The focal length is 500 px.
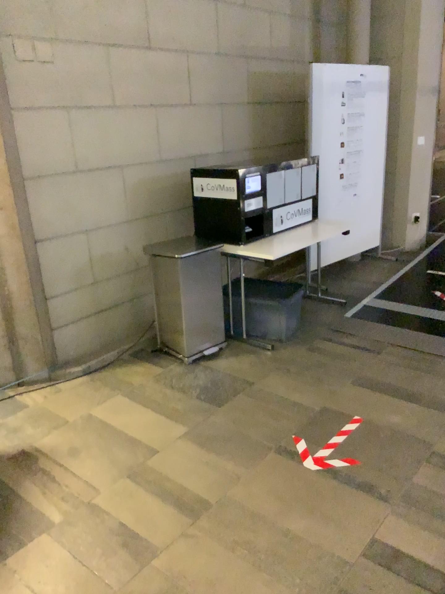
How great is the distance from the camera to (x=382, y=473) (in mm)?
2223

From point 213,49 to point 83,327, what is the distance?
2.49 metres

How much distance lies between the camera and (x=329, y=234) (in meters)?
3.77

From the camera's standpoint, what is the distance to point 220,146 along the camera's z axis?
4.38 m

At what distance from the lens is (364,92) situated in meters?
4.77

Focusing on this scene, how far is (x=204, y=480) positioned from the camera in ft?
7.37

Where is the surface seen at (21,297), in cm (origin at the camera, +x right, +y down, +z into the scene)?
(-122, 4, 303)

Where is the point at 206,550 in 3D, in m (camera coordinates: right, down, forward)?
(-0.06, 0.98, 1.87)

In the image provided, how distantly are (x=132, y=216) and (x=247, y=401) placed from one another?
1692 millimetres

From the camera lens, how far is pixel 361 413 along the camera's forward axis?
8.78 feet

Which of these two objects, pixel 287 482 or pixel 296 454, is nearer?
pixel 287 482

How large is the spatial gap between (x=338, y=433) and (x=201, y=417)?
73 cm

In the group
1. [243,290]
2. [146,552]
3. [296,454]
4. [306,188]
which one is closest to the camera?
[146,552]

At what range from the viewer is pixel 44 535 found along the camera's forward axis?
199 cm

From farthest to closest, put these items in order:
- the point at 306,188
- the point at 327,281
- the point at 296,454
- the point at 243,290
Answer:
the point at 327,281 → the point at 306,188 → the point at 243,290 → the point at 296,454

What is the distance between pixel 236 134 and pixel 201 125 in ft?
1.57

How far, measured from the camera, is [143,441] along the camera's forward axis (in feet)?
8.37

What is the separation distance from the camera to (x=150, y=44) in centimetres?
358

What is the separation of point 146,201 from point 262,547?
264 centimetres

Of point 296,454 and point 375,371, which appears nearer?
point 296,454

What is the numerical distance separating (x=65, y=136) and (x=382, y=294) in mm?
2852

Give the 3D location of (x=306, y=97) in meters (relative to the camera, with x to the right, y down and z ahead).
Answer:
(0.73, -1.67, 4.29)

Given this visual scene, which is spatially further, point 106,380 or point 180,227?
point 180,227
